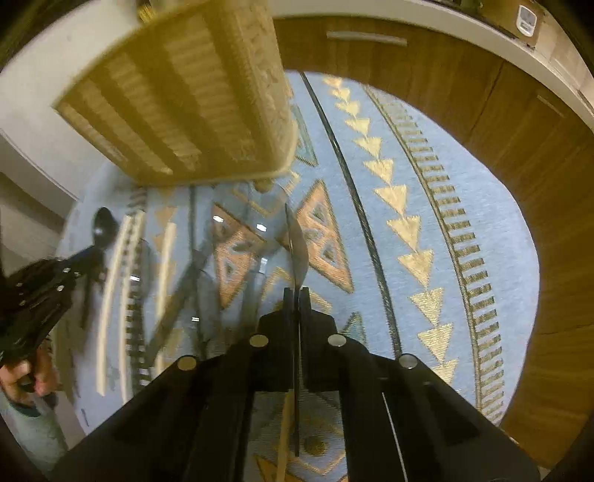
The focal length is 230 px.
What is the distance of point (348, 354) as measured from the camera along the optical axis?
0.070 meters

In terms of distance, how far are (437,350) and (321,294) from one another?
3.67 inches

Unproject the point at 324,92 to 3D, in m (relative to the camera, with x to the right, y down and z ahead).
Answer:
(0.031, -0.161, 0.208)

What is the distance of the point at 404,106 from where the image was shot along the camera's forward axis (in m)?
0.190

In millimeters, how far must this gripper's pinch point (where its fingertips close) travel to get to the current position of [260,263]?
44

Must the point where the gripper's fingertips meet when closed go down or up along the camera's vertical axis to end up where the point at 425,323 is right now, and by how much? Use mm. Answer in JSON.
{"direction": "down", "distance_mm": 19}

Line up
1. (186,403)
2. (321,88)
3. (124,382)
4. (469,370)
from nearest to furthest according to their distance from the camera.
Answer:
1. (186,403)
2. (469,370)
3. (124,382)
4. (321,88)

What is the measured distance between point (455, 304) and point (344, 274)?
87 millimetres

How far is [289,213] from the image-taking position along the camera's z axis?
16.7 centimetres

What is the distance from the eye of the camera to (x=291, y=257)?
0.512 feet

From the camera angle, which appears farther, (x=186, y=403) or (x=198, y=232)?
(x=198, y=232)

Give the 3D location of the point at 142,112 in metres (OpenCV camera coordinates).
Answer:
(-0.102, -0.086, 0.108)

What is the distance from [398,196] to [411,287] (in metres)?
0.069

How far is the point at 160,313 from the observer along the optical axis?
0.155 metres

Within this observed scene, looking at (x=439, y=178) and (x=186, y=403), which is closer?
(x=186, y=403)

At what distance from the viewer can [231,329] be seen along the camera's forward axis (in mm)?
145

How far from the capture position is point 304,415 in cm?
11.9

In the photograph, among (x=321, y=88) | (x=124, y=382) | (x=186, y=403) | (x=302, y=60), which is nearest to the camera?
(x=186, y=403)

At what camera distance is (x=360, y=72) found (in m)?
0.345

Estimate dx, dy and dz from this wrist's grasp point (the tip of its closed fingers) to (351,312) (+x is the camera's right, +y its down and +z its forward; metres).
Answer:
(0.035, 0.009, 0.010)

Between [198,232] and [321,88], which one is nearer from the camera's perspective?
[198,232]

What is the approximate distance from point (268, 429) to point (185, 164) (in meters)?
0.214

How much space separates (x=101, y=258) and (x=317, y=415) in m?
0.244

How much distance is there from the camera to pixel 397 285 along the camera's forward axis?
14.1cm

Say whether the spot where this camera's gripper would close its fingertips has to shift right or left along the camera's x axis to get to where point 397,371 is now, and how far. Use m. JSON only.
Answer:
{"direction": "right", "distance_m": 0.033}

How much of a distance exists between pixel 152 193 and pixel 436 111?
0.567 meters

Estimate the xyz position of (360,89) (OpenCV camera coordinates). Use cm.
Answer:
(7.1, -16.9, 20.5)
